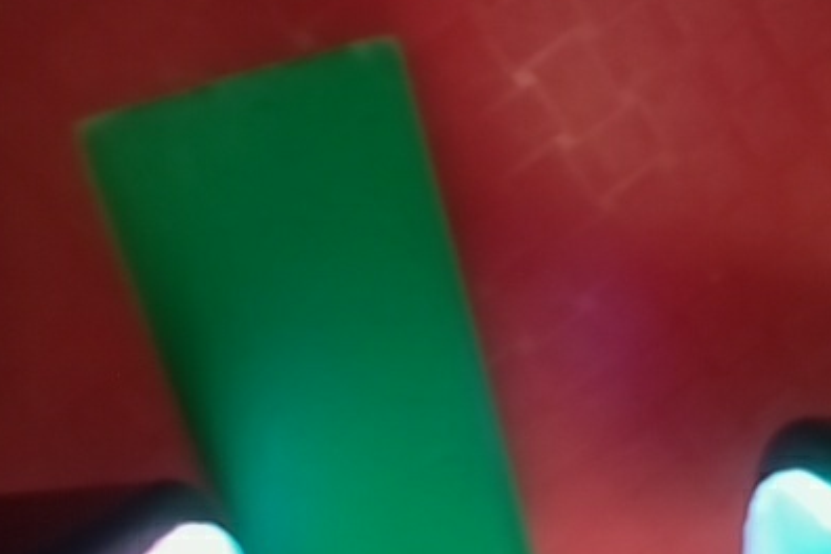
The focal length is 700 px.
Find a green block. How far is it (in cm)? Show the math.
Position in the image: (273, 208)
Opposite edges: (183, 411), (473, 328)
Size in pixels = √((473 − 183)² + (411 − 328)²) = 302 px
Real size ≈ 3.4 cm
Distance = focal length × real size ÷ size in pixels = 700 × 3.4 ÷ 302 = 7.9 cm
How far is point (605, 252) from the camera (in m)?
0.086
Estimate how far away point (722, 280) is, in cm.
8.8
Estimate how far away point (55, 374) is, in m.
0.082
